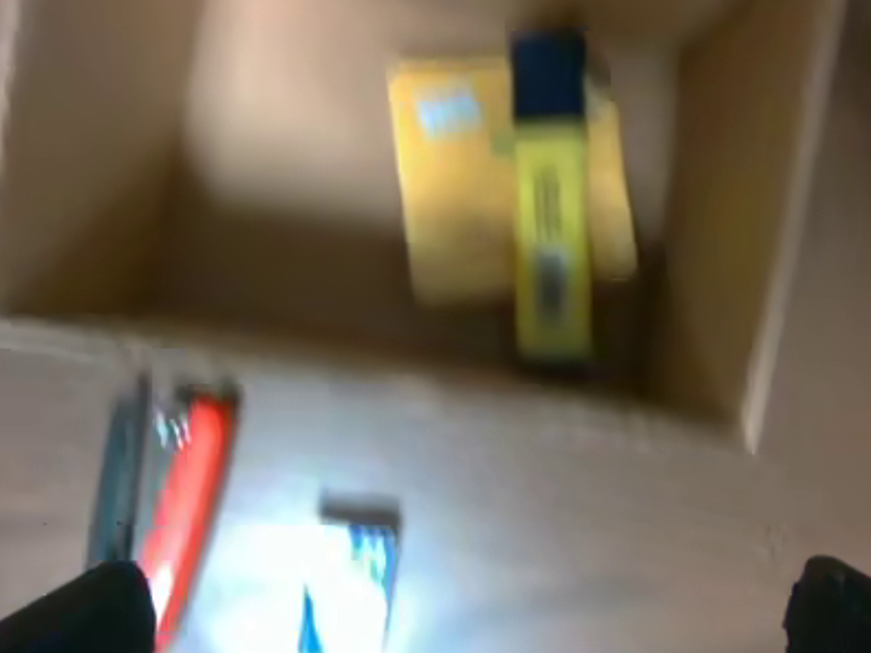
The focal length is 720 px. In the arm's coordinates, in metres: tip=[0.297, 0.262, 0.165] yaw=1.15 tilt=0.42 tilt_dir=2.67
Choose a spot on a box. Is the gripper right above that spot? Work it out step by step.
Box: pixel (188, 201)
Going straight down, the gripper lands at: (455, 441)
Offset right in the image ~ -0.098 m
Offset up in the image ~ 0.087 m
Image right, in the arm's axes = (cos(yaw), sin(yaw)) = (cos(1.15), sin(1.15)) = (0.408, 0.913)
Image up, in the arm's axes = (-sin(yaw), cos(yaw)) = (-0.913, 0.408)
Move = offset right * image right + offset up * image up = -0.098 * (0.408, 0.913) + 0.087 * (-0.913, 0.408) = (-0.119, -0.054) m
New position = tip + move = (0.297, 0.262) + (-0.119, -0.054) = (0.178, 0.208) m
Distance to move = sqrt((-0.119)**2 + (-0.054)**2) = 0.131 m
Lined up (within 0.02 m)? 0.131 >= 0.02, so no
